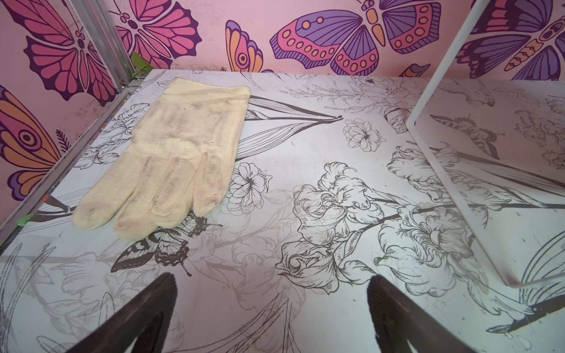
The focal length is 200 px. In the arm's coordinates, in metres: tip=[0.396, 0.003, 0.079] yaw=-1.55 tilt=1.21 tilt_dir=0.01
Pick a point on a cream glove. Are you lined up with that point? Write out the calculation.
Cream glove: at (173, 168)
Where the gripper would land if lowered straight down: (271, 313)
Offset right in the picture ≈ -0.106 m
Offset up in the picture ≈ 0.120 m
Picture right, in the arm's axes = (cos(yaw), sin(yaw)) = (cos(-1.55), sin(-1.55)) = (0.021, -1.000)
Picture up, in the arm's axes = (-sin(yaw), cos(yaw)) = (1.000, 0.021)
Move = offset right × picture right + offset up × picture up = -0.106 × (0.021, -1.000) + 0.120 × (1.000, 0.021) = (0.118, 0.109) m
Target = tip + move = (0.396, 0.003) + (0.118, 0.109) = (0.514, 0.112) m
Distance to move = √(0.118² + 0.109²) = 0.161 m
Lined up (within 0.02 m)? 0.161 ≥ 0.02, so no
